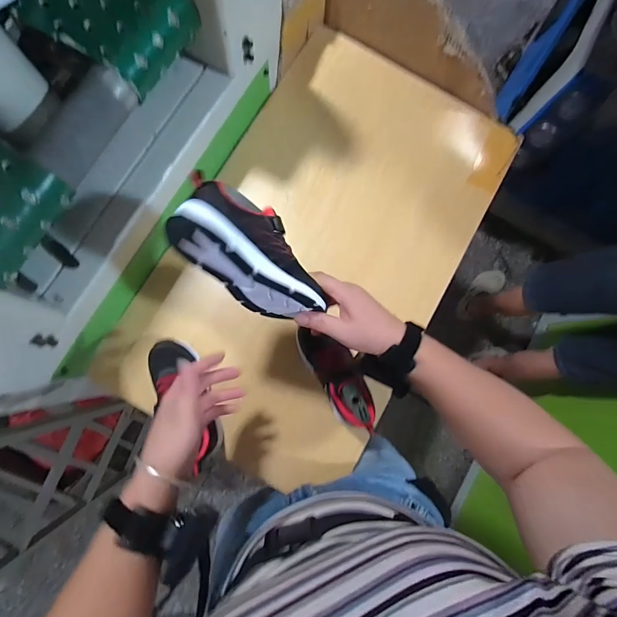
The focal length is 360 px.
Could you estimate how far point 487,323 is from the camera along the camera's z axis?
1391 millimetres

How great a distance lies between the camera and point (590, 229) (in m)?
1.145

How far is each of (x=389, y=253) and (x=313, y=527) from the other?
48.5cm

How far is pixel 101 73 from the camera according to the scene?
0.416 meters

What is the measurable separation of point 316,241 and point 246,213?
0.322 metres

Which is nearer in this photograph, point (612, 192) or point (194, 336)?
point (194, 336)

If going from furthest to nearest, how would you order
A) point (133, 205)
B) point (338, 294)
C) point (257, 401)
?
point (257, 401), point (133, 205), point (338, 294)

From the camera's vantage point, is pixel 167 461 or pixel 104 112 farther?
pixel 104 112

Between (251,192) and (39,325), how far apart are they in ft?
1.287

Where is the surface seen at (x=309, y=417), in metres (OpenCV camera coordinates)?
(0.002, 0.189, 0.619)

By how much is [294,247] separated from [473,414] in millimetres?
420

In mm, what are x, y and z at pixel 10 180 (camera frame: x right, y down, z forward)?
(-325, -139, 389)

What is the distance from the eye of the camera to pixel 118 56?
1.390ft

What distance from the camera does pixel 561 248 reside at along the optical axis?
129.1cm

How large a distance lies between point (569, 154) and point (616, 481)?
1.096 meters

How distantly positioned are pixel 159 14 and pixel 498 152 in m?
0.626

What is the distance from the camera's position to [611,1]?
861 mm

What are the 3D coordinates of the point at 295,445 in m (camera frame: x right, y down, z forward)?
(-0.022, 0.236, 0.613)

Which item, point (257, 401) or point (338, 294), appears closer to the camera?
point (338, 294)

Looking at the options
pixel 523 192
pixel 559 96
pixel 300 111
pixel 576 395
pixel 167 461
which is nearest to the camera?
pixel 167 461

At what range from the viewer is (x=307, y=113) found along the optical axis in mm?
695

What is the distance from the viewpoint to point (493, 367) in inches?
51.99

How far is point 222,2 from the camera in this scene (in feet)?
1.462
